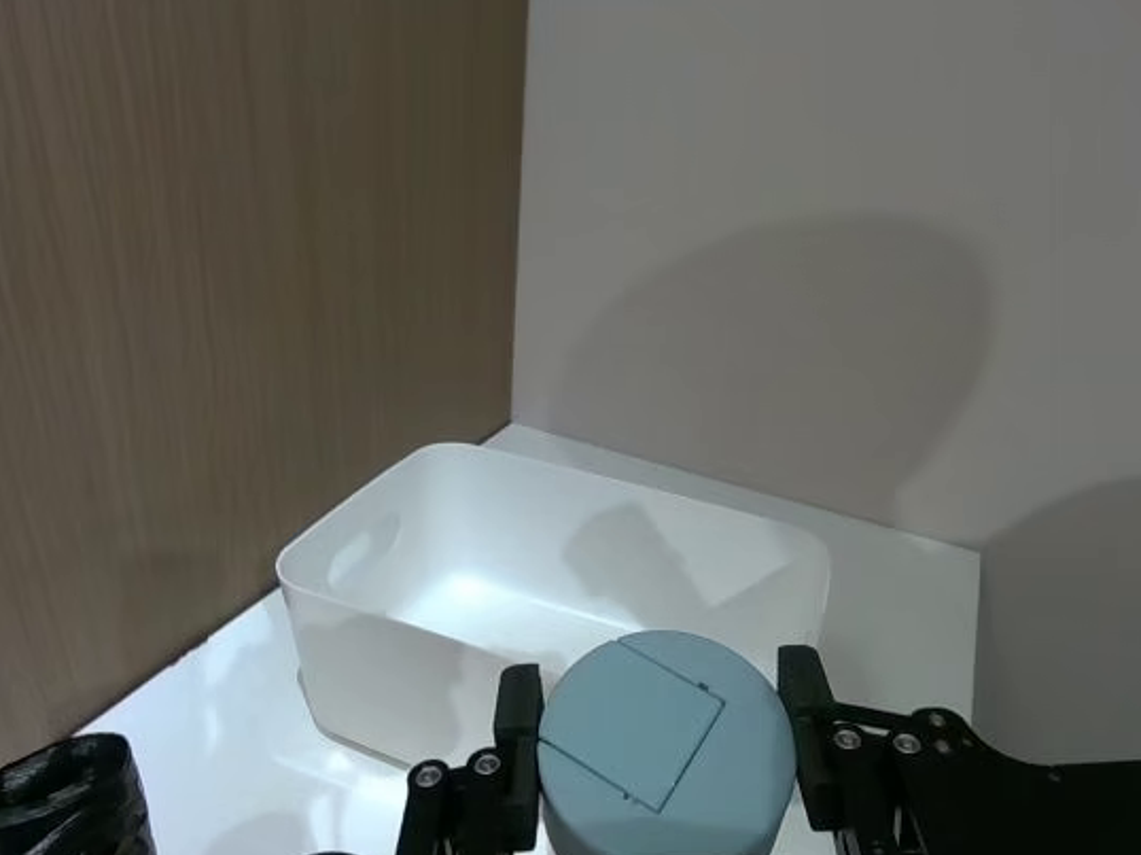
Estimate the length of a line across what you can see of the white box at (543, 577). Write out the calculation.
Actual span ≈ 29.2 cm
Endpoints: (298, 644), (765, 518)
Apparent span = √((765 - 298)² + (644 - 518)²) = 484 px
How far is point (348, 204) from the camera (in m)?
0.597
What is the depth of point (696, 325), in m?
0.787
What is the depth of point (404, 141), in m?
0.635
